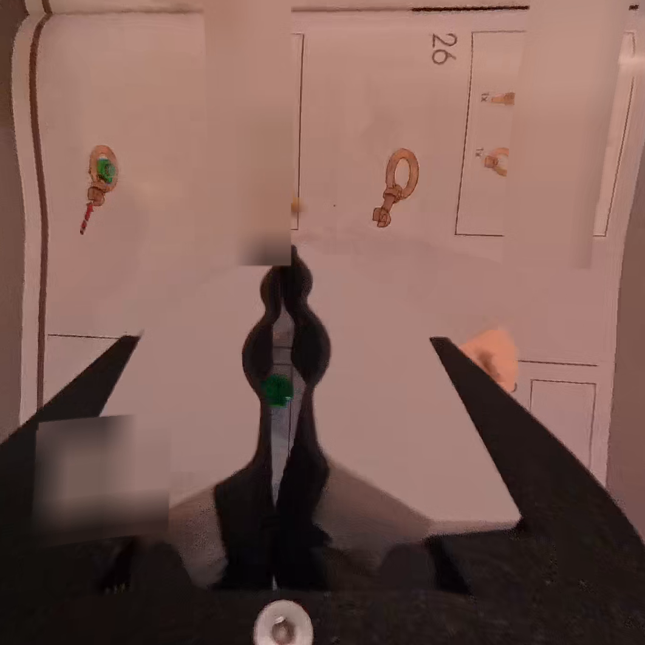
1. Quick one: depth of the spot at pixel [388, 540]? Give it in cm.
6.8 centimetres.
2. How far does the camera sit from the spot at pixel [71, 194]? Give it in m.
0.145 metres.
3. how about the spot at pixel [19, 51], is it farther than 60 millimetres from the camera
Yes.
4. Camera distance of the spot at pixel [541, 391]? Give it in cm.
14.8 centimetres.
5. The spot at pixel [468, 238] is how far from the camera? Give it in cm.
14.4 centimetres.
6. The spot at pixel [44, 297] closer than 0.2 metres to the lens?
Yes.
